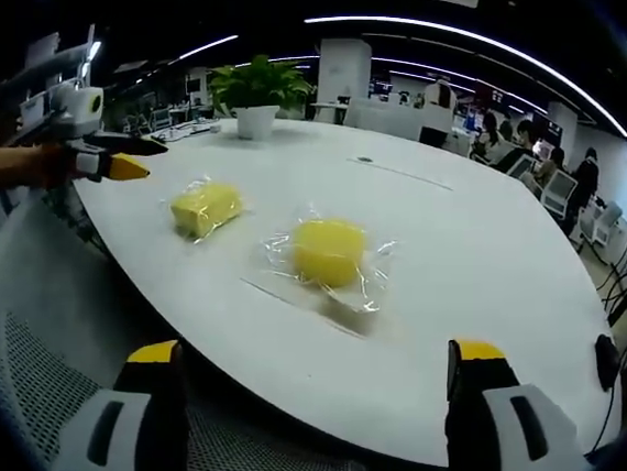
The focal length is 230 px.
The spot at (345, 262) — depth in cm?
Answer:
22.0 cm
How far from the spot at (261, 379) is the spot at (472, 220) in cm?
Answer:
44.2 cm
Estimate how far from the lens the spot at (476, 256) is. Give it in cm.
Answer:
28.7 cm
In terms of distance to the camera, which is greater: the spot at (261, 379) or the spot at (437, 333)?
Answer:
the spot at (437, 333)
Please tell me the depth of the spot at (443, 122) as seen from the camera. Give it in cm.
Answer:
207.0 cm
I want to know how far the spot at (244, 336) is from the camera. Give it in cm.
Answer:
18.4 cm
The spot at (472, 220) is less than 81 cm from camera, true?
Answer:
yes
If you stretched a string from the spot at (244, 336) straight to the spot at (345, 262), how long would it be in cm?
Answer:
11.7 cm
